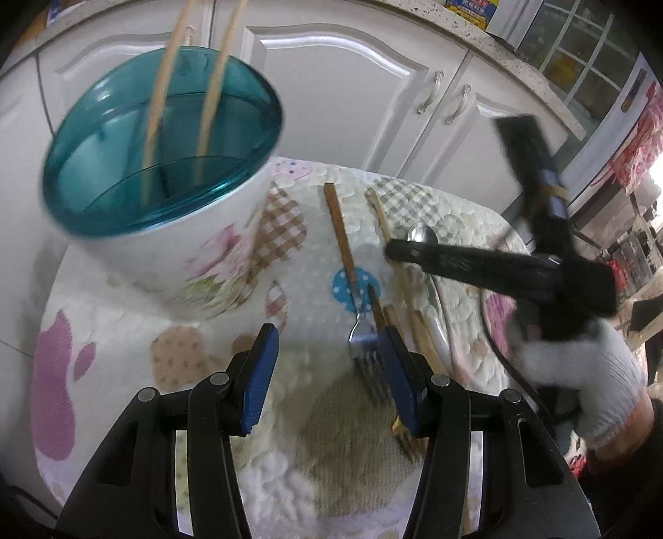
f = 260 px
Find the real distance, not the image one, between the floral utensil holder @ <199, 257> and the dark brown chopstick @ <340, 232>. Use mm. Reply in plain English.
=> Roughly 150 mm in a straight line.
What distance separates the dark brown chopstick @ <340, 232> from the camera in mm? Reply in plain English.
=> The camera is 226 mm from the dark brown chopstick @ <340, 232>.
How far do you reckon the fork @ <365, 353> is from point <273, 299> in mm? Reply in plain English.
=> It comes to 77 mm.
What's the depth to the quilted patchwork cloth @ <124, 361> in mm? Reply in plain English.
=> The depth is 126 mm.
